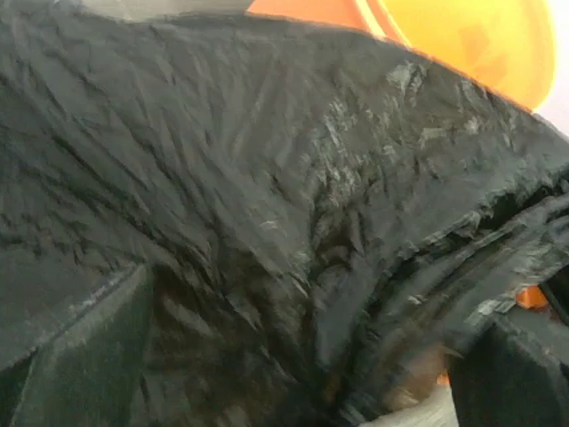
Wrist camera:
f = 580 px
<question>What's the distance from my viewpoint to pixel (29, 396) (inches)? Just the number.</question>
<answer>3.3</answer>
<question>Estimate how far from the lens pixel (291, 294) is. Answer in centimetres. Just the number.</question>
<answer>15.3</answer>
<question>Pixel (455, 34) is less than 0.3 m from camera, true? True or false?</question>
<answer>False</answer>
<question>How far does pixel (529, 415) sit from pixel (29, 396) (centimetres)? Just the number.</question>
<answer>7.6</answer>
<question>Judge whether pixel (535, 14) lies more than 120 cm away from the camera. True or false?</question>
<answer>False</answer>
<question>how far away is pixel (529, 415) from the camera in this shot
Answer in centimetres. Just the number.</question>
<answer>8.9</answer>
